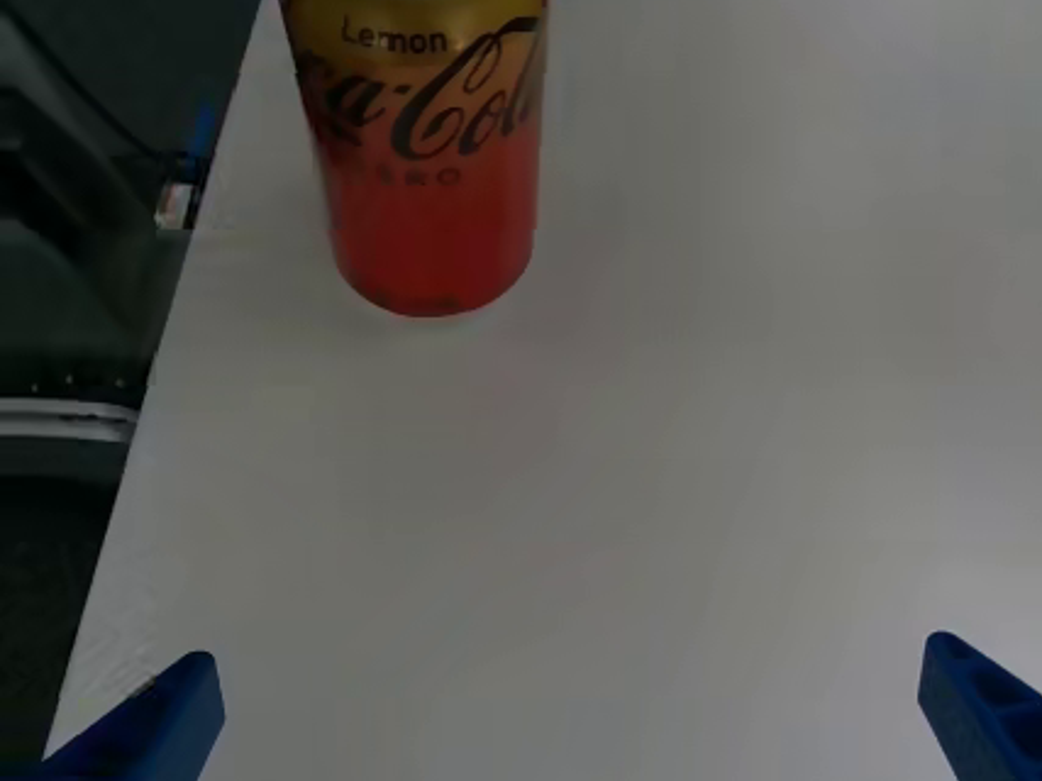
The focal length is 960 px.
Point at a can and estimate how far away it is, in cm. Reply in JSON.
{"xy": [416, 25], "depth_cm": 21.2}
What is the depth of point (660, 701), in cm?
25.0
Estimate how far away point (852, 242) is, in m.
0.341
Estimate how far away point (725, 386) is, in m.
0.303
